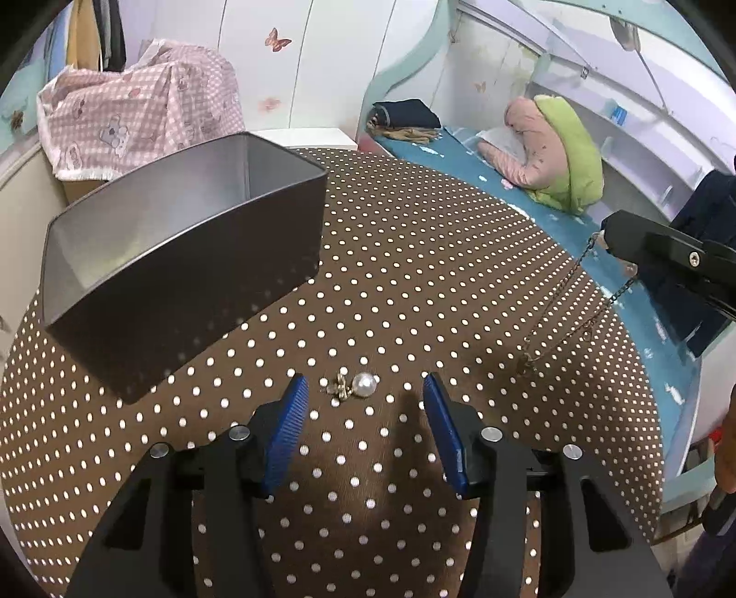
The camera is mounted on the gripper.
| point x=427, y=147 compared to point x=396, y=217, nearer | point x=396, y=217 |
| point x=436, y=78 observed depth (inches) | 47 |
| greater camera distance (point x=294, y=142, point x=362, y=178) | point x=294, y=142 |
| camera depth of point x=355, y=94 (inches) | 47 |
